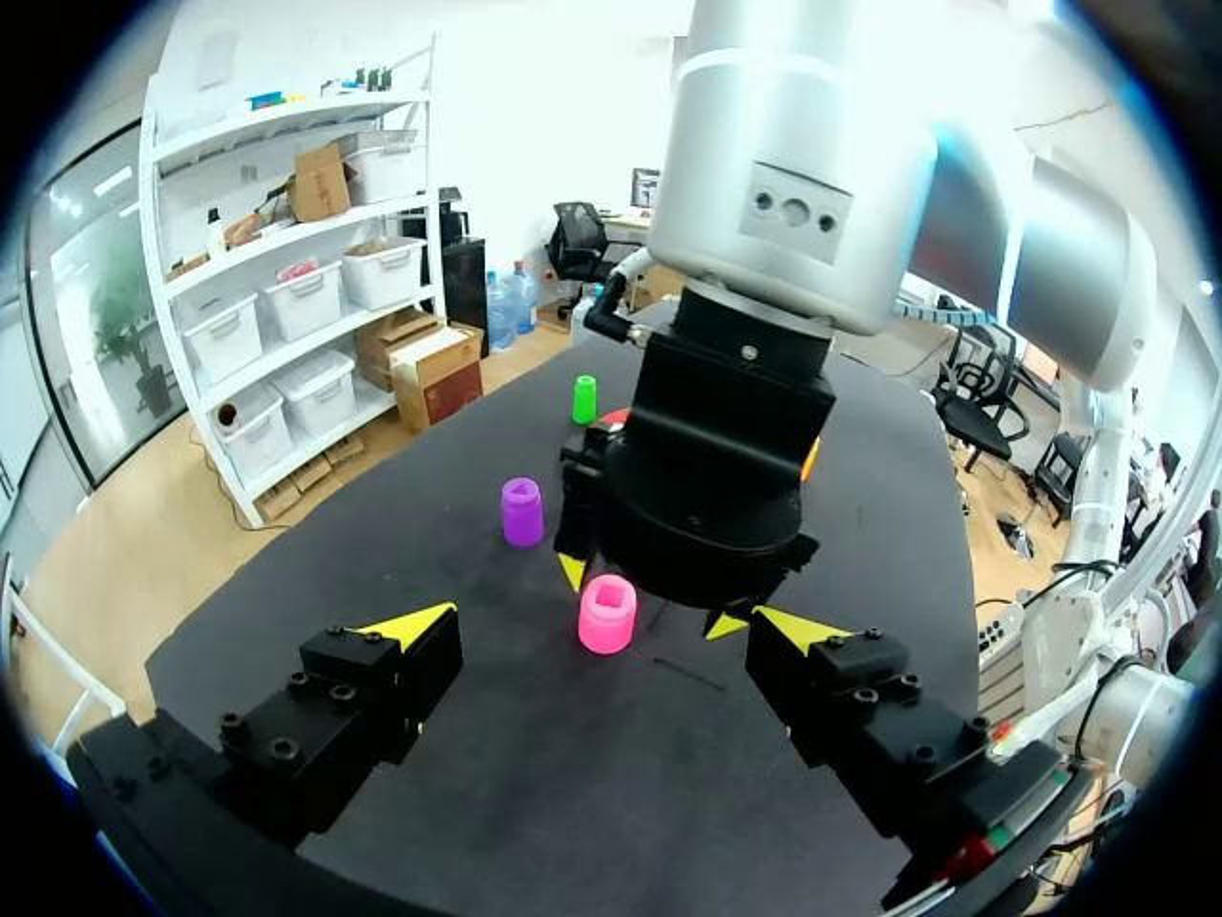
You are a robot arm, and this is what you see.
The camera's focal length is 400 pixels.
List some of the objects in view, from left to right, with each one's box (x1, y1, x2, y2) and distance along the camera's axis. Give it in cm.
white storage shelf: [242, 374, 395, 499], 158.1 cm
white plastic bin: [262, 262, 342, 340], 107.3 cm
white plastic bin: [273, 350, 357, 436], 129.9 cm
cardboard box: [290, 455, 332, 493], 138.3 cm
cardboard box: [323, 434, 365, 468], 151.4 cm
white plastic bin: [342, 239, 426, 309], 130.9 cm
cardboard box: [357, 308, 439, 392], 153.6 cm
cardboard box: [391, 323, 483, 434], 150.8 cm
purple plastic cylinder: [500, 478, 544, 548], 31.8 cm
black office chair: [546, 203, 615, 319], 251.1 cm
pink plastic cylinder: [579, 575, 638, 655], 26.2 cm

